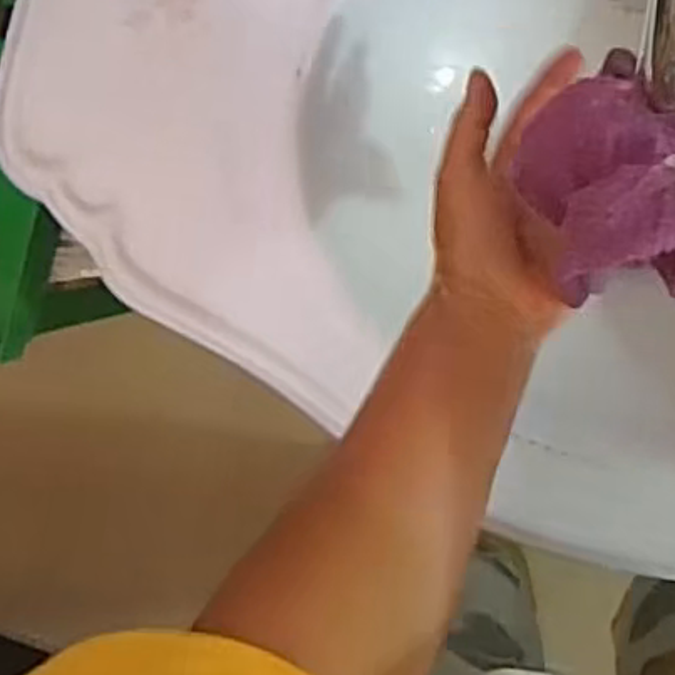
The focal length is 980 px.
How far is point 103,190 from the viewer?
59.4cm

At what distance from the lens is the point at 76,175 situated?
1.946 ft

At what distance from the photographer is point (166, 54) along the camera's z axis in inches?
22.71

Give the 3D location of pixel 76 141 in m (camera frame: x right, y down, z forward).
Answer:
(-0.154, -0.119, 0.589)

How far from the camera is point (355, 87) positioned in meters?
0.60

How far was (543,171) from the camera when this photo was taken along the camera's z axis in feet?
1.26

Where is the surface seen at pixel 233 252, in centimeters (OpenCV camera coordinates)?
(-6.0, -5.3, 59.1)

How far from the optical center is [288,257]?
0.58 metres

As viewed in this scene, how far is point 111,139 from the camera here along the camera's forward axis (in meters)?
0.59

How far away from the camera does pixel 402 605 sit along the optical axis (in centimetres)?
39.1

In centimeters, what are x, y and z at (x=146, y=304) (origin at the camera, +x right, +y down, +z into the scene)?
(-11.1, -2.4, 60.3)

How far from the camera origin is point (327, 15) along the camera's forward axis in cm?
55.9

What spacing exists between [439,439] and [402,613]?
65 mm
